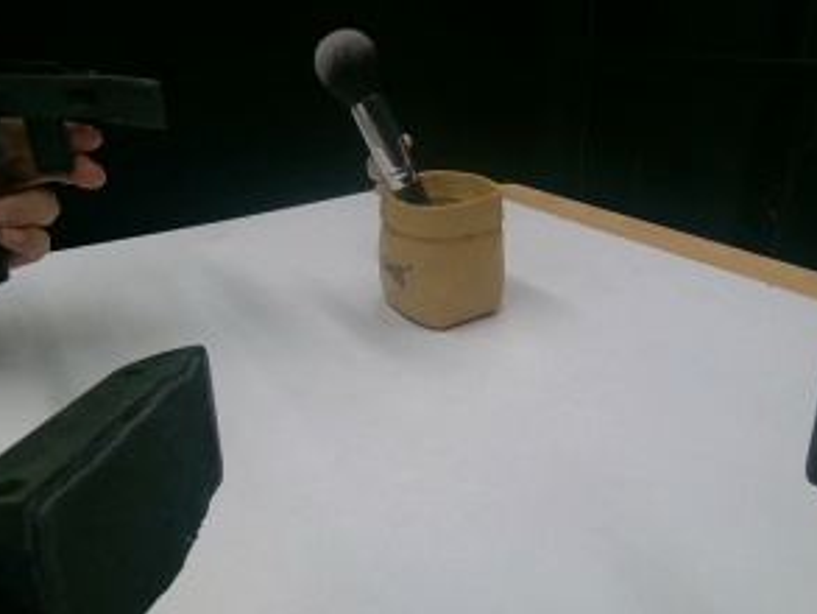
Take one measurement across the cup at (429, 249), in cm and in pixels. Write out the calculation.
Real size ≈ 7.4 cm
Opposite edges: (380, 249), (503, 249)
Apparent size = 503 − 380 = 123 px
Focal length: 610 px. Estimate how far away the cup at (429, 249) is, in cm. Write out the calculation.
Depth = focal length × real size ÷ apparent size = 610 × 7.4 ÷ 123 = 36.7 cm
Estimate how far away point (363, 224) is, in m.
0.549
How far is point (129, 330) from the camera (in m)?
0.373
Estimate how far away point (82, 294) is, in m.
0.423
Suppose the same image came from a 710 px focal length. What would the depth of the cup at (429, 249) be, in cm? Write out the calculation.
Depth = focal length × real size ÷ apparent size = 710 × 7.4 ÷ 123 = 42.7 cm
